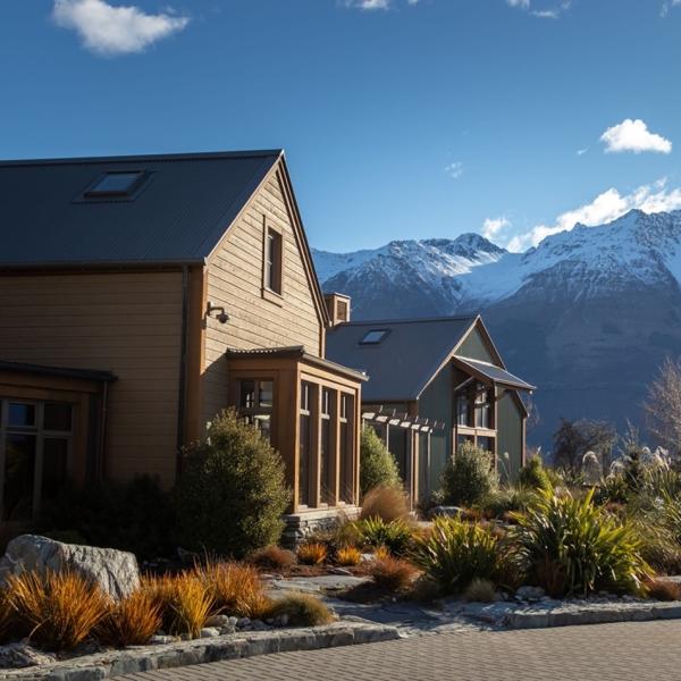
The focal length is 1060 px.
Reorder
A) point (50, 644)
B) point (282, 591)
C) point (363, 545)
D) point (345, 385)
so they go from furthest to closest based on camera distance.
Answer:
1. point (345, 385)
2. point (363, 545)
3. point (282, 591)
4. point (50, 644)

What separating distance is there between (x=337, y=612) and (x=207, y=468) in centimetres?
435

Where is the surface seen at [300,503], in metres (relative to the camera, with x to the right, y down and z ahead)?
(-0.70, 2.81, 18.38)

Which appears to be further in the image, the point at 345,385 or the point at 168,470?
the point at 345,385

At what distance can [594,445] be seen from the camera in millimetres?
57719

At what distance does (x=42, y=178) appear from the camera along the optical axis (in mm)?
21969

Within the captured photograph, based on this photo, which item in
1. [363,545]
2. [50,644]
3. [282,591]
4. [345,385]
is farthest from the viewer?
[345,385]

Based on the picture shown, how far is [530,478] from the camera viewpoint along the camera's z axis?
33.2 metres

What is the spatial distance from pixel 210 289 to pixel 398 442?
1299 cm

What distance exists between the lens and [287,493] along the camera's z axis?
53.4ft

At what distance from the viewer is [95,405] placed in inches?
691

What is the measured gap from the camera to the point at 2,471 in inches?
621

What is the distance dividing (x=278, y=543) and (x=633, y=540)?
5.76 m

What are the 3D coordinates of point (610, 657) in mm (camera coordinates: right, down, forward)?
(2436, 2867, 9625)

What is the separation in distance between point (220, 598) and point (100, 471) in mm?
7059

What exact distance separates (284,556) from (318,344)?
9024 millimetres

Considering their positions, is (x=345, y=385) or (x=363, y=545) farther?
(x=345, y=385)

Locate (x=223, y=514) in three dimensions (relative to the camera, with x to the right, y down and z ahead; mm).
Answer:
(-1689, 2505, 15312)

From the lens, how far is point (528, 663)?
9273 mm

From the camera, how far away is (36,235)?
63.0 ft

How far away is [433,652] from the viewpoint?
9.86 meters

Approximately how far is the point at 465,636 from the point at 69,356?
378 inches

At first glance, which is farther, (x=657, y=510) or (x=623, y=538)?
(x=657, y=510)
